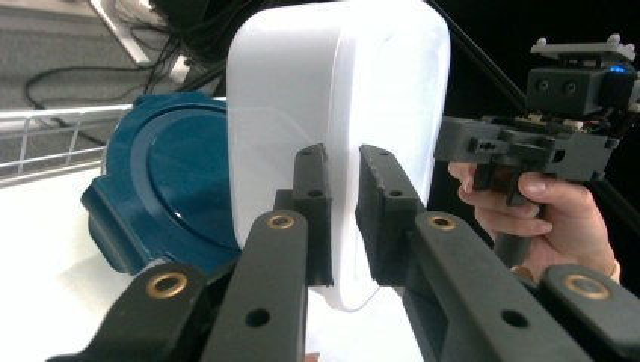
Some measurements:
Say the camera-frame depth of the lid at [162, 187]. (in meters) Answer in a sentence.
The lid at [162, 187] has a depth from the camera of 0.176 m.
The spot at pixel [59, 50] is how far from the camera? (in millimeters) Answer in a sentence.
The spot at pixel [59, 50] is at a depth of 1425 mm.
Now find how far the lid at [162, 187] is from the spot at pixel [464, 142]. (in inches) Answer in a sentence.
Between the spot at pixel [464, 142] and the lid at [162, 187], the distance is 6.6 in.
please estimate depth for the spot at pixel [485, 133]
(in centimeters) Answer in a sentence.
The z-distance from the camera to the spot at pixel [485, 133] is 18.8 cm.
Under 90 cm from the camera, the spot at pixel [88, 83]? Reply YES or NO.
NO.
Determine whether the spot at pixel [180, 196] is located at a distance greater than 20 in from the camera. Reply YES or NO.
NO.
